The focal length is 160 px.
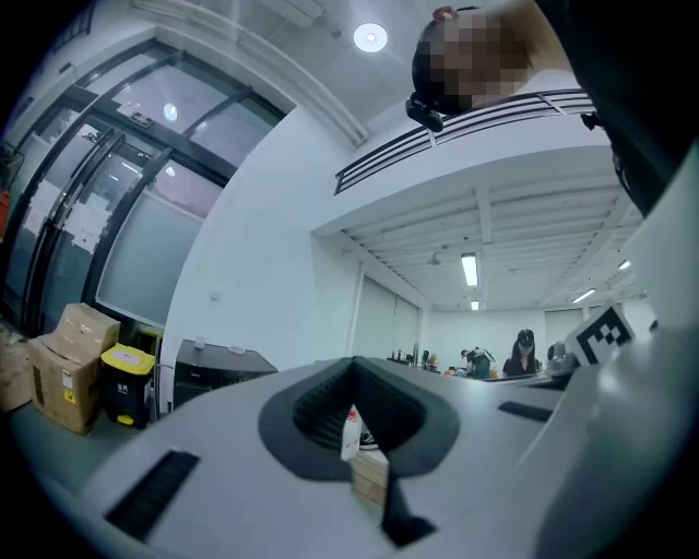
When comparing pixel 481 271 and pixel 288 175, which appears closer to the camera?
pixel 288 175

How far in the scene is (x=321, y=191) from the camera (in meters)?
2.268

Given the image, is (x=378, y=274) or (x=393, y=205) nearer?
(x=393, y=205)

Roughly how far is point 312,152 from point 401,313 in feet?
13.352

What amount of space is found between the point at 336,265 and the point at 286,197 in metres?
1.161

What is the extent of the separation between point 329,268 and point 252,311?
1.162m

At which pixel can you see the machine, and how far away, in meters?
(213,372), 0.600 meters

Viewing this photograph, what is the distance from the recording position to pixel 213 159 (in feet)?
4.366

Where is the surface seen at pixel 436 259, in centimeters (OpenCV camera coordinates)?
(112.6, -25.1, 199.5)

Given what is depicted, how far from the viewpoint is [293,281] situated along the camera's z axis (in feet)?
6.120

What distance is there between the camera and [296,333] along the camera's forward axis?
182.9 cm

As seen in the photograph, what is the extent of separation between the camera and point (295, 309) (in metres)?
1.852

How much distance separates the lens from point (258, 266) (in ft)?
5.131

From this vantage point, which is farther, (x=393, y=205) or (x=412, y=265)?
(x=412, y=265)

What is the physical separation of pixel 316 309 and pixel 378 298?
1.698 m

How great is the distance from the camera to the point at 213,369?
1.980 ft

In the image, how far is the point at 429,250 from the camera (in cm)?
244.6

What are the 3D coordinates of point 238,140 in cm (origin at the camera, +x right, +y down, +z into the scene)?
(-148.2, -185.1, 155.9)
